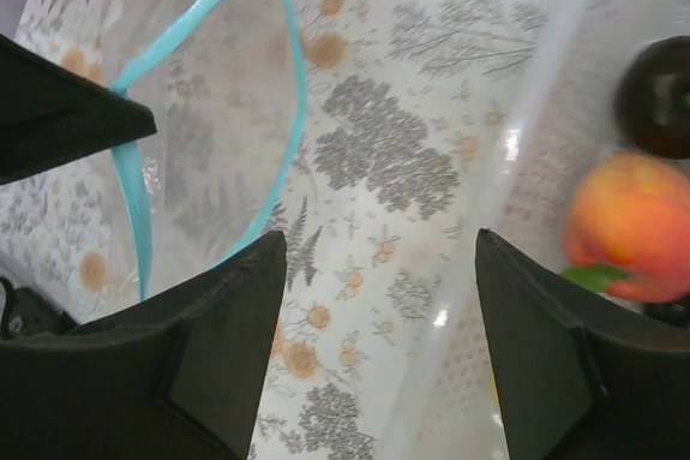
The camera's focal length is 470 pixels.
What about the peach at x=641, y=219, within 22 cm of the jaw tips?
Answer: yes
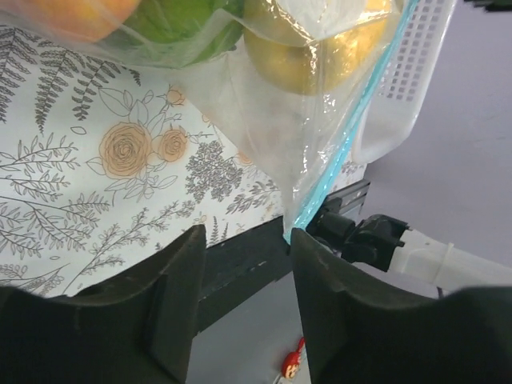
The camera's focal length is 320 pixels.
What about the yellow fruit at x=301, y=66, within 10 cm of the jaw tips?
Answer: yes
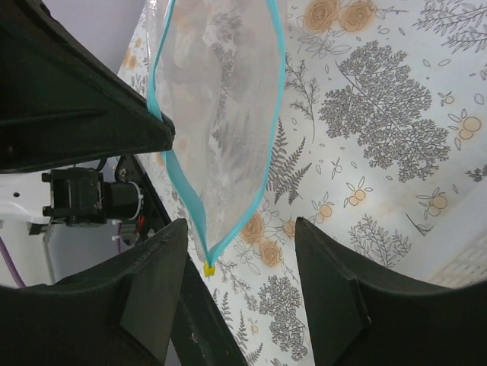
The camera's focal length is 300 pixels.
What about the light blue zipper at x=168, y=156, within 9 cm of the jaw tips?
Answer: yes
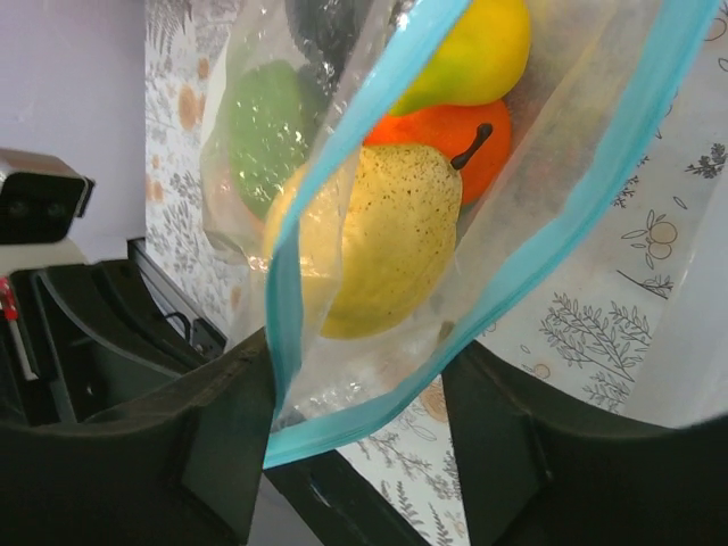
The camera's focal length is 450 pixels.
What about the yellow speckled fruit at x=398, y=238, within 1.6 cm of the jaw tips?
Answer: no
